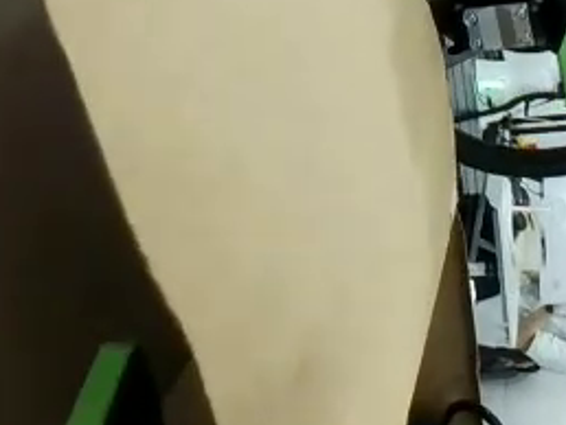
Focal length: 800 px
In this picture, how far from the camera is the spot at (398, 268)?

8.6in

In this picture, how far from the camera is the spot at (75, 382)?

8.4in

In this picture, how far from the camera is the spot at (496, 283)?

102.5in

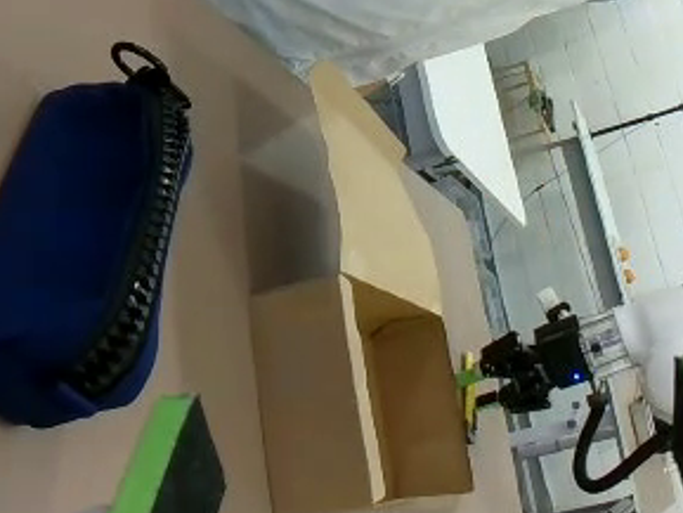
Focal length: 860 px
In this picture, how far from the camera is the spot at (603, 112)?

181.9in

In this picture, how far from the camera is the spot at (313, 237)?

32.9in

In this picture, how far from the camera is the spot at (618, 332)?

42.5in

